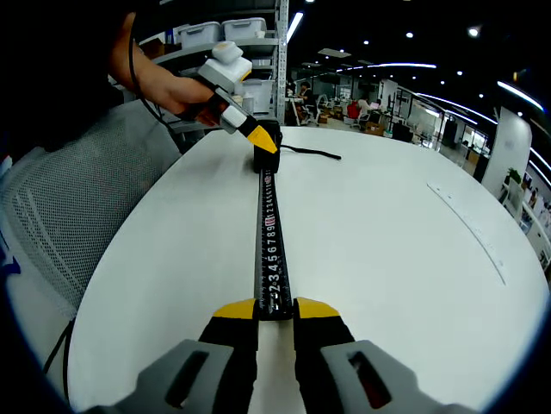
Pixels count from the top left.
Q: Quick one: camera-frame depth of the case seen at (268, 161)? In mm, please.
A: around 288mm
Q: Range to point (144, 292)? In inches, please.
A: around 4.7in
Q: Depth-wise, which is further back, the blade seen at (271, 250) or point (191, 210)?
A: point (191, 210)
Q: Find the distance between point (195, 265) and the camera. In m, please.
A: around 0.151m
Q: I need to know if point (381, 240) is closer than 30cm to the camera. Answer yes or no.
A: yes
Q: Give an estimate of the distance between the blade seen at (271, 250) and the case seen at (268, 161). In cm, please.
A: around 17.4cm
